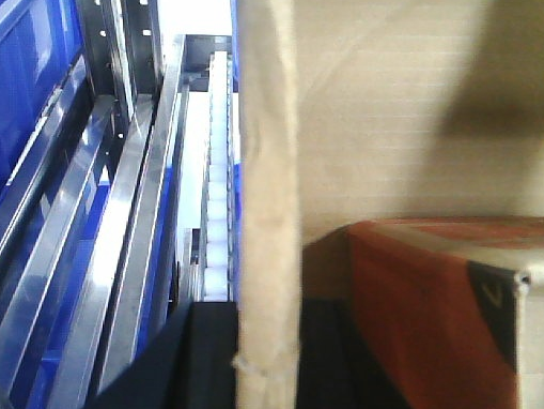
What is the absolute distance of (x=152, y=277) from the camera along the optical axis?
0.516m

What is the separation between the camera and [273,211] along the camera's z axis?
8.5 centimetres

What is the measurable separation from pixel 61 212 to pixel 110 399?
0.544 metres

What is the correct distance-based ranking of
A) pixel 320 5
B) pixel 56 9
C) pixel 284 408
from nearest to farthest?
pixel 284 408
pixel 320 5
pixel 56 9

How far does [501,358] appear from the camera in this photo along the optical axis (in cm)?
14.0

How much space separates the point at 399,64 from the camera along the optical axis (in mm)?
262

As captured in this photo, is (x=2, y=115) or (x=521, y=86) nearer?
(x=521, y=86)

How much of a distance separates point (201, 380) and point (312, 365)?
0.018 m

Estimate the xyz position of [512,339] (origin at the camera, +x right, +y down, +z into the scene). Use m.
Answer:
(0.059, 0.033, 0.134)

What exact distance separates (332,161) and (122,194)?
38.6 centimetres

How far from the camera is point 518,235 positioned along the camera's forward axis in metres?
0.188

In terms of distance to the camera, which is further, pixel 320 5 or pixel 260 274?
pixel 320 5

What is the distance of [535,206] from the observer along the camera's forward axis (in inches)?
10.85

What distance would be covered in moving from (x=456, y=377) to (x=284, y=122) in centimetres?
11.5

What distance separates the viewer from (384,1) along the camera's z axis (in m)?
0.258

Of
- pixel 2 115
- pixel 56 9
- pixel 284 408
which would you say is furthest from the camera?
pixel 56 9

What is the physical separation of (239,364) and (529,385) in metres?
0.198

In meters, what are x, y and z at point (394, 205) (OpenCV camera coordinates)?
(0.061, 0.000, 0.265)

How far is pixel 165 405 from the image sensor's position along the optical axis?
7.9 centimetres

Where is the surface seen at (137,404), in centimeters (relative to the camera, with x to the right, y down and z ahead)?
(-2.0, 2.9, 7.7)

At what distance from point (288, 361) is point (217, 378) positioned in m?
0.013

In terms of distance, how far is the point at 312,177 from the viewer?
0.859ft

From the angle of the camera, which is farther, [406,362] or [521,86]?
[521,86]
